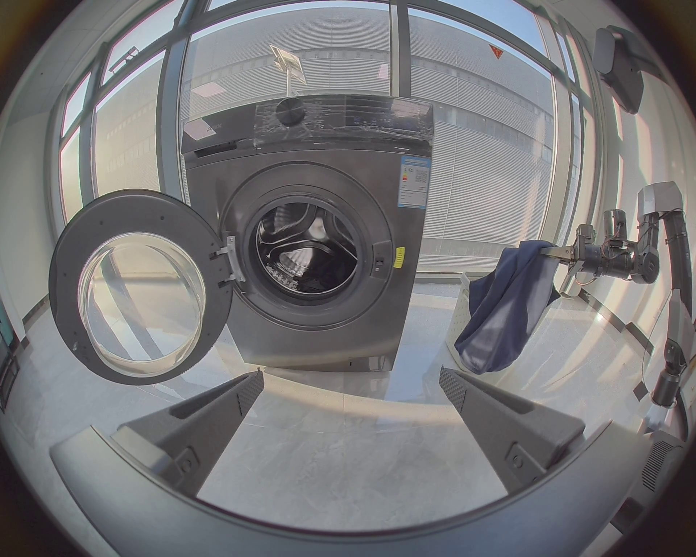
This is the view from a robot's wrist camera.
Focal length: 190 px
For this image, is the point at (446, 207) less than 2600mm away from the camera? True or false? True
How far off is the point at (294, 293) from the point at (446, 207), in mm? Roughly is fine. Taking depth into account, the point at (446, 207) and the point at (294, 293) are 1147mm apart.
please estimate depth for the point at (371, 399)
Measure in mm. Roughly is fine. The distance from the camera to the point at (371, 399) is 586mm.
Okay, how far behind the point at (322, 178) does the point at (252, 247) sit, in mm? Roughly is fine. The additional distance from the camera to the point at (252, 247), beyond the point at (322, 178), is 97mm.
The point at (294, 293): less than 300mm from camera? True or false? False
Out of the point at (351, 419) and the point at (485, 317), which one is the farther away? Between the point at (485, 317) and the point at (351, 419), the one that lies farther from the camera is the point at (351, 419).
